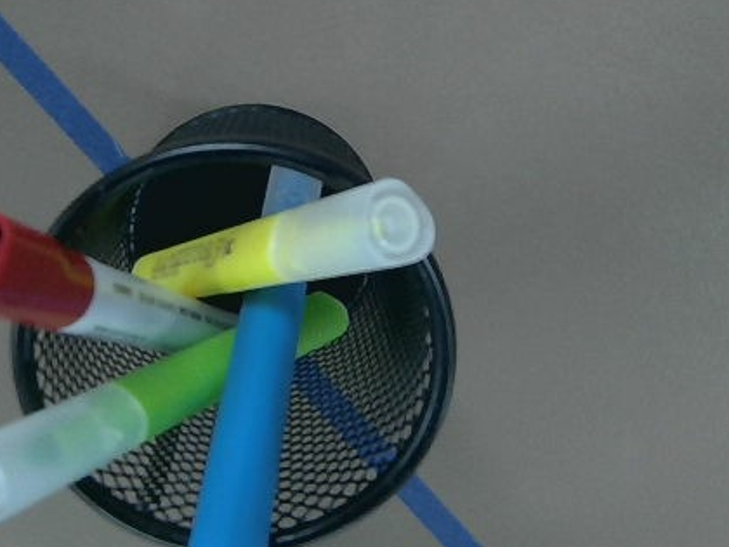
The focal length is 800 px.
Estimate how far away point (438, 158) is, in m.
0.25
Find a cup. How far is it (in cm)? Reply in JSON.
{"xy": [426, 349], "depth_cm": 17.1}
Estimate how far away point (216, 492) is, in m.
0.15
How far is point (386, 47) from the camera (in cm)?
24.4
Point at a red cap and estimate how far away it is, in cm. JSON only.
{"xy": [2, 270], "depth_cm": 12.2}
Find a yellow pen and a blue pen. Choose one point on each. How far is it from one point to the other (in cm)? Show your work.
Yellow pen: pixel (297, 245), depth ≈ 15.8 cm
Blue pen: pixel (247, 445), depth ≈ 15.9 cm
Offset in the image plane ≈ 4.1 cm
Depth offset = 15.9 - 15.8 = 0.1 cm
Distance = √(offset in the image plane² + depth offset²) = √(4.1² + 0.1²) = 4.1 cm
